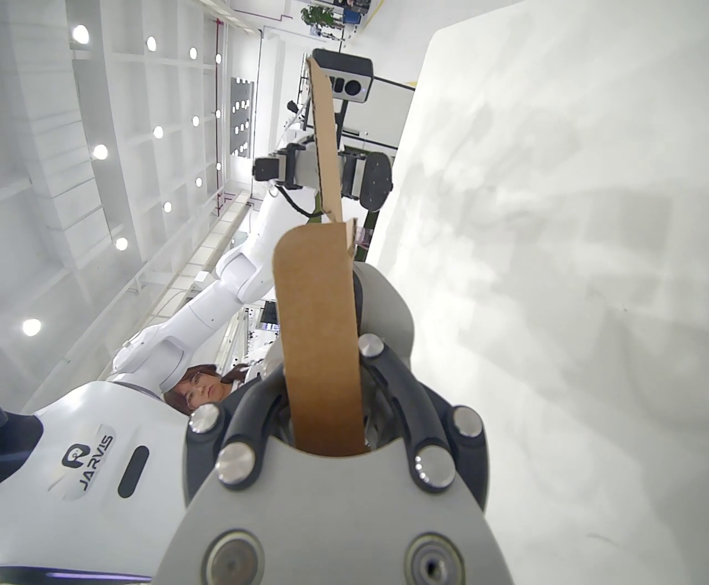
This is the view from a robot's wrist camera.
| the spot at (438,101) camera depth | 42 centimetres |
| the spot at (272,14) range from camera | 481 centimetres |
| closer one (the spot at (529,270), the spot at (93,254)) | the spot at (529,270) |
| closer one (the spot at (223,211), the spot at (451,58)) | the spot at (451,58) |
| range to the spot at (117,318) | 423 centimetres |
